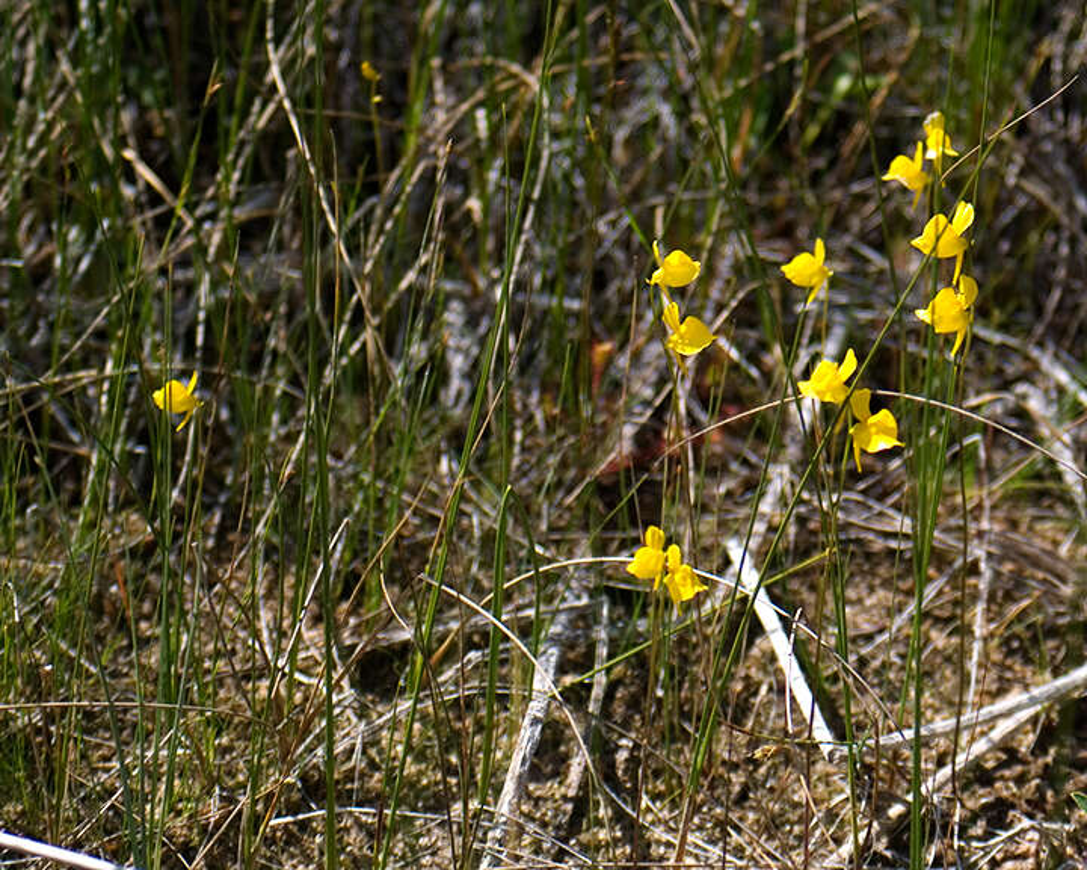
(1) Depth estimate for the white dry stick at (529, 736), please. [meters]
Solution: 0.682m
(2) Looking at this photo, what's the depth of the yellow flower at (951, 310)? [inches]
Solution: 22.3in
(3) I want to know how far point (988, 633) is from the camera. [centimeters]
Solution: 79.3cm
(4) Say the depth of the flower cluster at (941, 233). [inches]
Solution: 22.1in
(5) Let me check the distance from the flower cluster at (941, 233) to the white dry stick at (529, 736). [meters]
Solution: 0.249m
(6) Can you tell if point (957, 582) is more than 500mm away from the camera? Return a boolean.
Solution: True
